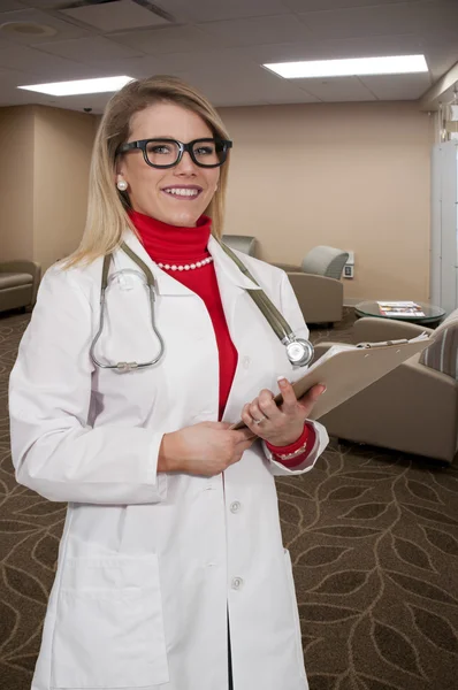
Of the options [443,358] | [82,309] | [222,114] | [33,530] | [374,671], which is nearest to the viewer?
[82,309]

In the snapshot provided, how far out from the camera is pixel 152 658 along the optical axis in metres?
1.28

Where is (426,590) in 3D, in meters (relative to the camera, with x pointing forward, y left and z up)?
(3.07, -0.88, -1.09)

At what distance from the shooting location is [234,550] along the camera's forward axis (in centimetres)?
136

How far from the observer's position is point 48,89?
8.92 metres

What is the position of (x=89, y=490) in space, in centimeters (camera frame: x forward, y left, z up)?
(123, 25, -26)

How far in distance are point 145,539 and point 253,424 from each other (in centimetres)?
30

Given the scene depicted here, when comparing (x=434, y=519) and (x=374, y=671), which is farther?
(x=434, y=519)

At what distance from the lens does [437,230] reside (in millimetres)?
9055

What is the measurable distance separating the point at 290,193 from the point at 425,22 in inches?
217

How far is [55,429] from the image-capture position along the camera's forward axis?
4.05ft

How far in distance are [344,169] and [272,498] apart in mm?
9581

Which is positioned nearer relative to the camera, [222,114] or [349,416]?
[349,416]

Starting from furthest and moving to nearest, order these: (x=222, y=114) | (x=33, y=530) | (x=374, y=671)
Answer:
(x=222, y=114) → (x=33, y=530) → (x=374, y=671)

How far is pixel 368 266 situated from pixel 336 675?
333 inches

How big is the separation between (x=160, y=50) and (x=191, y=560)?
5939mm

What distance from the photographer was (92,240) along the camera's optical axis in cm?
139

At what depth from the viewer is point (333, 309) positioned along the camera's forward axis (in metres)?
8.85

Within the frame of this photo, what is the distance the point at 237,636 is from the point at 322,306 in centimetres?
762

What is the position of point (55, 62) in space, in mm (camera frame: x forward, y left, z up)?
(7004, 1761, 2872)

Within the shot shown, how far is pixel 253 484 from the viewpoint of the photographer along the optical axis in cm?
143

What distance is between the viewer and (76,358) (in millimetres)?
1258

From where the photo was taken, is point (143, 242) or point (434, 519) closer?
point (143, 242)
